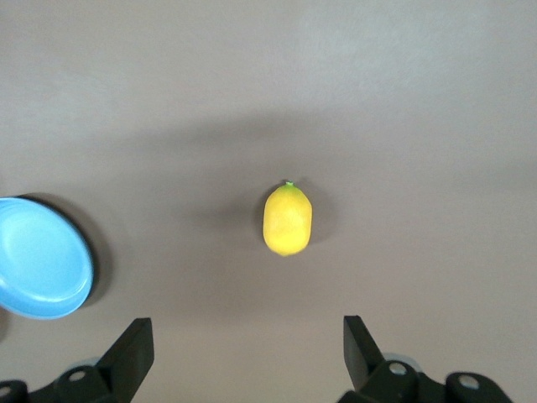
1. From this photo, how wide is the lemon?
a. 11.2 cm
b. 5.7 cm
b
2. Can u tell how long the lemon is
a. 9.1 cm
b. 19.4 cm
a
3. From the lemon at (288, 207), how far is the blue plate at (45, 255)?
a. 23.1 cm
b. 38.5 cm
b
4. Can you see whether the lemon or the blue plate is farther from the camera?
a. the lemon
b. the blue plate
b
